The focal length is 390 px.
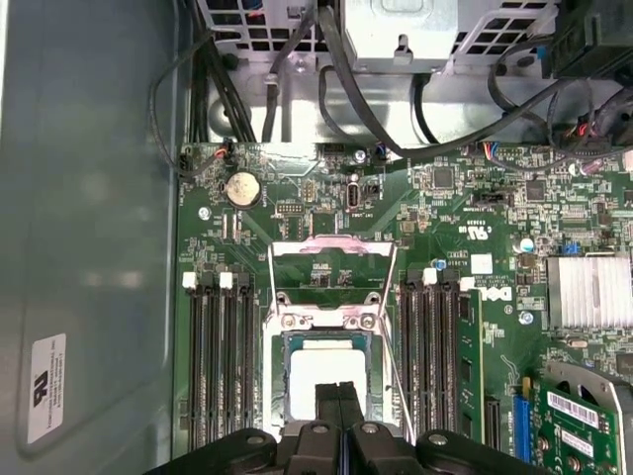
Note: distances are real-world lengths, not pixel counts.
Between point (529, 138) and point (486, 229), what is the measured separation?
7.4cm

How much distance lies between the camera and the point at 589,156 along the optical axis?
0.241m

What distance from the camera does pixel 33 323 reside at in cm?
11.6

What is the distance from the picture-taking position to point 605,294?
0.230m

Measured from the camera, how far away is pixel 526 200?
24.3 cm

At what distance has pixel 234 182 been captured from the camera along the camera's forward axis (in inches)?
9.23

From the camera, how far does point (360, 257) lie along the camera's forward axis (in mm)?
238

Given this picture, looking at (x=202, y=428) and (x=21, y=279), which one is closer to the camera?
(x=21, y=279)

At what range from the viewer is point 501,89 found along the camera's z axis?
264 mm

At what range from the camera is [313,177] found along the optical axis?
0.242 meters

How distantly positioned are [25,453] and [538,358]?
25.1 cm

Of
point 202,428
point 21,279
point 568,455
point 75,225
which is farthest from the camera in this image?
point 202,428

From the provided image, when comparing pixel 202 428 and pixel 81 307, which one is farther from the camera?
pixel 202 428

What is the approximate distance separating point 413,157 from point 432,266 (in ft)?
0.218

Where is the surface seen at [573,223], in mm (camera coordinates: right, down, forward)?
(161, -11, 242)

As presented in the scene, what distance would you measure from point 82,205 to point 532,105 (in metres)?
0.238

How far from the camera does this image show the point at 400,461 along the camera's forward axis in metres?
0.092

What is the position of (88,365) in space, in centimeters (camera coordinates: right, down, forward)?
(-8.4, 4.6, 14.5)

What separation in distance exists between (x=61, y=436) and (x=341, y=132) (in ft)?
0.701

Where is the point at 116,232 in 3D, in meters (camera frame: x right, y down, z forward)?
(-0.085, -0.004, 0.167)

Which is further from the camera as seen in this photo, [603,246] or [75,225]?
[603,246]

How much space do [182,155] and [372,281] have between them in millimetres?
136

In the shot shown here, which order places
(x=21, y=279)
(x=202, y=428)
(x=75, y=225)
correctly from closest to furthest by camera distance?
(x=21, y=279) < (x=75, y=225) < (x=202, y=428)
